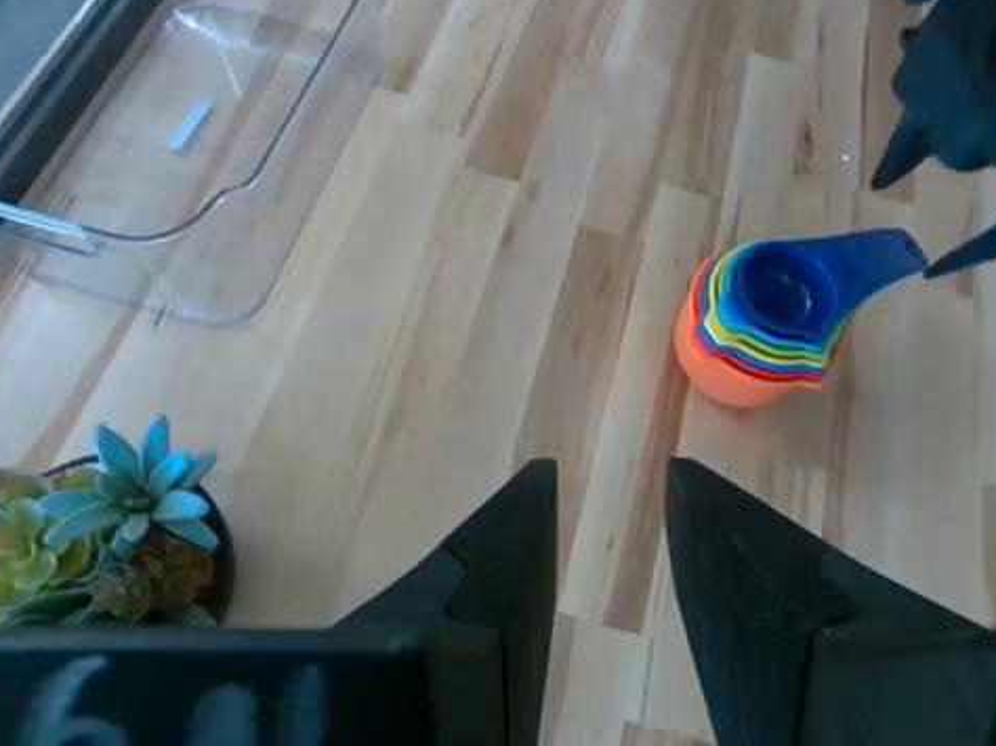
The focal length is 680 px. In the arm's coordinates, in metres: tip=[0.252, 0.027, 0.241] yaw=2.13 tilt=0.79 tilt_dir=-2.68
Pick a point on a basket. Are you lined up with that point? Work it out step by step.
Basket: at (196, 179)
Going straight down, the gripper lands at: (529, 628)
Error right in the picture ≈ -0.212 m
Error up in the picture ≈ 0.254 m
Picture right, in the arm's axes = (cos(yaw), sin(yaw)) = (cos(2.13), sin(2.13)) = (-0.531, 0.848)
Picture up, in the arm's axes = (-sin(yaw), cos(yaw)) = (-0.848, -0.531)
Move = error right * picture right + error up * picture up = -0.212 * (-0.531, 0.848) + 0.254 * (-0.848, -0.531) = (-0.103, -0.315) m
New position = tip + move = (0.252, 0.027) + (-0.103, -0.315) = (0.149, -0.288) m
Length of the move = sqrt((-0.103)^2 + (-0.315)^2) = 0.331 m
Lined up (within 0.02 m)? 0.331 >= 0.02, so no
